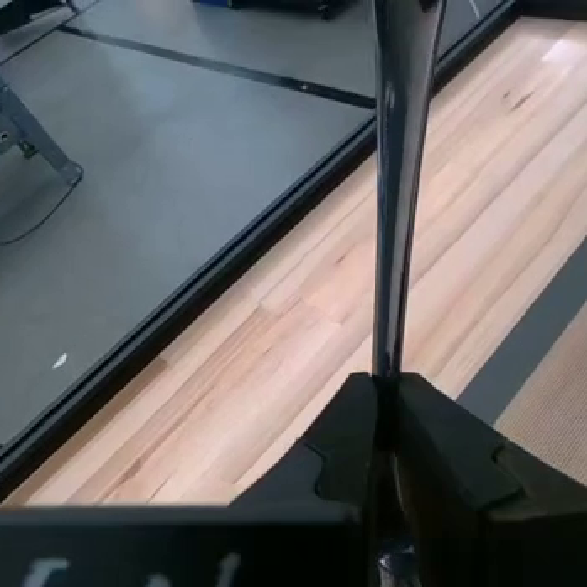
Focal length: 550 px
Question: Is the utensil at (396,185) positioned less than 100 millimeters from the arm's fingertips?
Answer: yep

